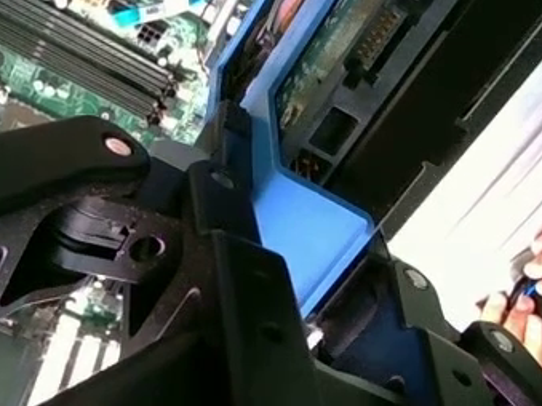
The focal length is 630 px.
Query: Need depth of the point at column 368, row 47 from the camera.
Result: approximately 5.1 in
Query: Need depth of the point at column 328, row 157 from the camera.
Result: approximately 5.4 in
Query: Need depth of the point at column 378, row 0 from the camera.
Result: approximately 5.0 in
Query: Need depth of the point at column 530, row 203 from the camera.
Result: approximately 18.3 in
Query: Need depth of the point at column 117, row 141 from the camera.
Result: approximately 4.5 in
